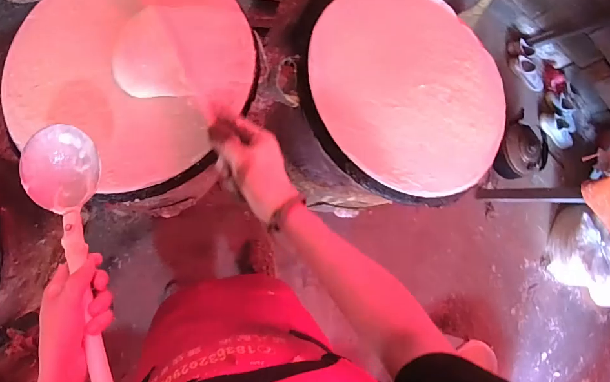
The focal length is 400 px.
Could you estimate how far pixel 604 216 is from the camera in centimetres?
106.3

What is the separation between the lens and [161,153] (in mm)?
488

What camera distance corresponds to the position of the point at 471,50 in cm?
66.7

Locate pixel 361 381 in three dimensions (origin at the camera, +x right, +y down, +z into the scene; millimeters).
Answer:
(41, 132, 252)

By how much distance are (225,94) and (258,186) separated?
0.160m

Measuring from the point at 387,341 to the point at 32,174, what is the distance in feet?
1.369

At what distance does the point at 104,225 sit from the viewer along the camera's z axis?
1.184 meters

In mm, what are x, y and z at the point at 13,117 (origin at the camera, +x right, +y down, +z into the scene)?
(-404, -109, 439)

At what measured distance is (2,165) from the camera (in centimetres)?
52.8

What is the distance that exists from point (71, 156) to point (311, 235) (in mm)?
282

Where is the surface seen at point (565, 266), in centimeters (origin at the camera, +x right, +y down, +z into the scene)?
(127.8, 34.8, 160.5)

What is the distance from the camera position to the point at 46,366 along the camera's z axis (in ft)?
0.849

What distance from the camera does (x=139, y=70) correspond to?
476mm

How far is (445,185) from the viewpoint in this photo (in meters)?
0.622

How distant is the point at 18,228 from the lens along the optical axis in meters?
0.551

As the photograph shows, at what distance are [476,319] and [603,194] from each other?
855 mm
